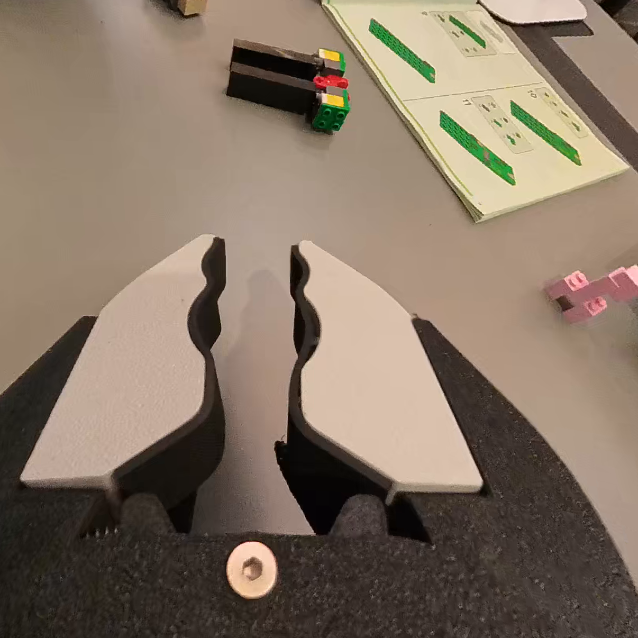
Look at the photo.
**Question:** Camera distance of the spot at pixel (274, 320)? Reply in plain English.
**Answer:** Seen from the camera, the spot at pixel (274, 320) lies at a depth of 188 mm.

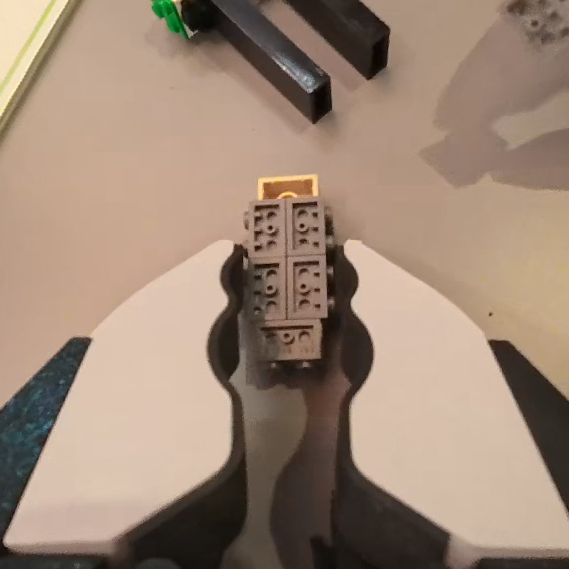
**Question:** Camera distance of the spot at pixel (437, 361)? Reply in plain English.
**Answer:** Seen from the camera, the spot at pixel (437, 361) lies at a depth of 90 mm.

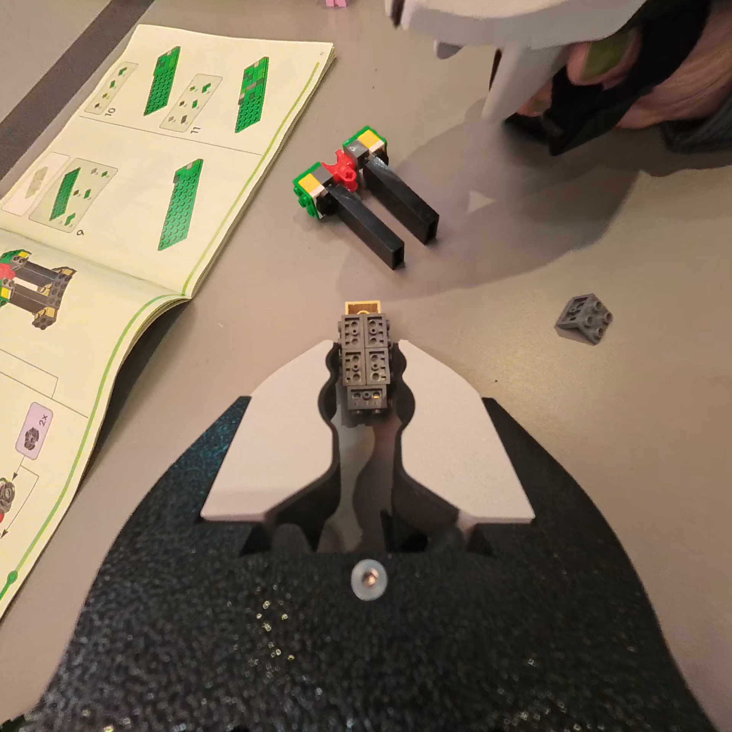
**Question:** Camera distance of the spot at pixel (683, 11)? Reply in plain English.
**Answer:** Seen from the camera, the spot at pixel (683, 11) lies at a depth of 86 mm.

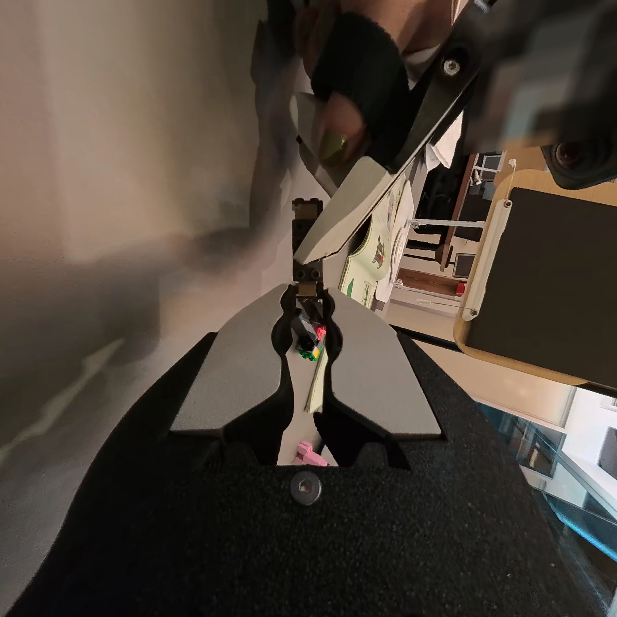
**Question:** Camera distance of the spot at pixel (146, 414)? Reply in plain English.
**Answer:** Seen from the camera, the spot at pixel (146, 414) lies at a depth of 66 mm.

